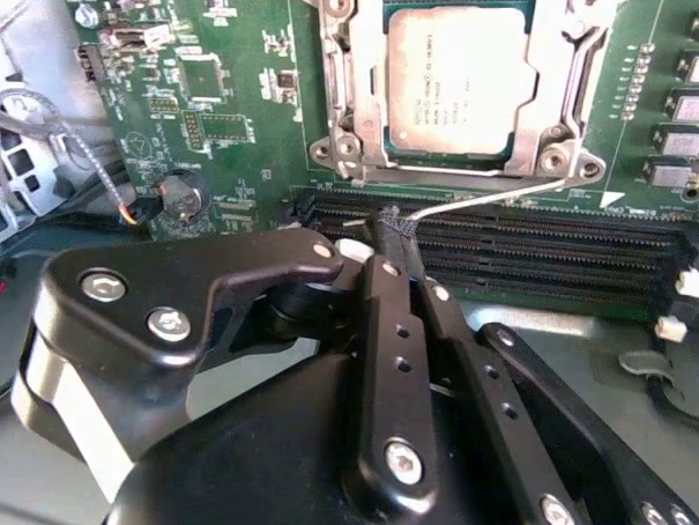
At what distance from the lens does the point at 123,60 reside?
17.6cm

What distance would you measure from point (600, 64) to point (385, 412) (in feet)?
0.390

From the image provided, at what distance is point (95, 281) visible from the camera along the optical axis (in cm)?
7.4

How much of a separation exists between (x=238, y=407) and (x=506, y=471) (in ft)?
0.137

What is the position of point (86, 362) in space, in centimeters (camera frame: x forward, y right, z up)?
(7.0, -4.0, -1.5)

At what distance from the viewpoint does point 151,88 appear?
0.589 feet

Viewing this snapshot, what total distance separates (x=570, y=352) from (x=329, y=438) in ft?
0.461

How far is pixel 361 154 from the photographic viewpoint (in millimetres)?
164

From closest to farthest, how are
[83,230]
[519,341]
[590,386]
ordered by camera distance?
[519,341]
[590,386]
[83,230]

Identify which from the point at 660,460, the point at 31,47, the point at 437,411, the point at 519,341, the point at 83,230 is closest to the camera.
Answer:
the point at 437,411

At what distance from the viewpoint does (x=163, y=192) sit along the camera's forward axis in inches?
7.94

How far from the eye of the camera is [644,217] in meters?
0.155

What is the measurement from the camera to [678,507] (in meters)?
0.082

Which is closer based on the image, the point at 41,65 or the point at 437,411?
the point at 437,411

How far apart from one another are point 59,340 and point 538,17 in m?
0.136

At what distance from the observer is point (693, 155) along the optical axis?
0.438ft

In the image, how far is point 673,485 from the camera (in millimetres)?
135

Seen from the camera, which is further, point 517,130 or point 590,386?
point 590,386

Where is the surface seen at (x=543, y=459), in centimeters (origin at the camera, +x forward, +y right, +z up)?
(7.4, 3.2, -3.2)

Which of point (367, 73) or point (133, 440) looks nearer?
point (133, 440)

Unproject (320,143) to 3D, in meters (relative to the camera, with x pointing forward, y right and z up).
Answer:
(0.171, -0.011, 0.044)

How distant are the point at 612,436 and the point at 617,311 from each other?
0.099 metres
